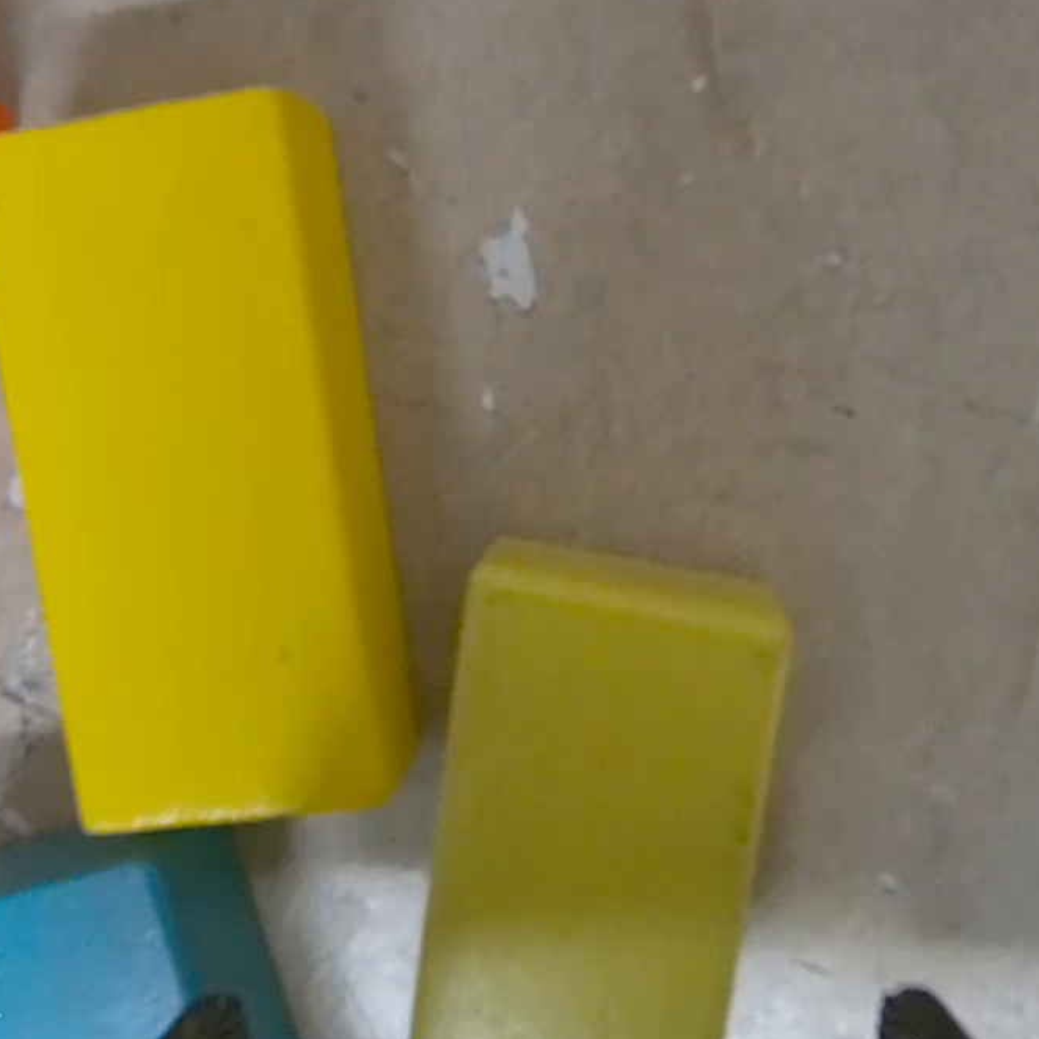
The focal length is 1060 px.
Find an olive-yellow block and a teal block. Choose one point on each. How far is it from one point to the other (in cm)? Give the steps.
Olive-yellow block: pixel (603, 788), depth: about 9.5 cm
Teal block: pixel (63, 984), depth: about 10.1 cm
Difference in the image plane: about 5.5 cm
Depth difference = 10.1 - 9.5 = 0.6 cm
Total distance = sqrt(difference in the image plane^2 + depth difference^2) = sqrt(5.5^2 + 0.6^2) = 5.5 cm
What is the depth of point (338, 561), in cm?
9.4
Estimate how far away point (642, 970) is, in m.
0.097
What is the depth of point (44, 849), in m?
0.109
